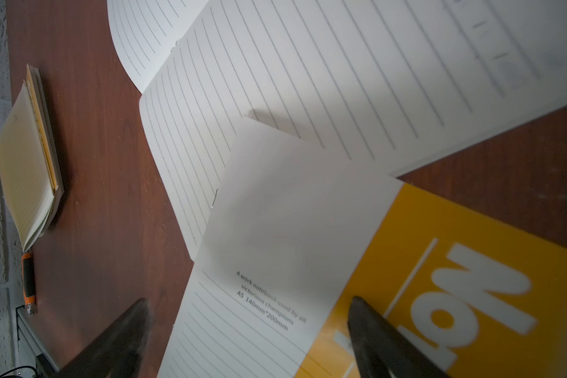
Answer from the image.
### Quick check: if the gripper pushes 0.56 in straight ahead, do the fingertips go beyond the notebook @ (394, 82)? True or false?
False.

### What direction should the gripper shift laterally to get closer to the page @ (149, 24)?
Left.

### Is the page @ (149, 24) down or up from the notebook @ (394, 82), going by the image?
Up.

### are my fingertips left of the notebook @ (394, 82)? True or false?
True.

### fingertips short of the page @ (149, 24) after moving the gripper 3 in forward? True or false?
True.

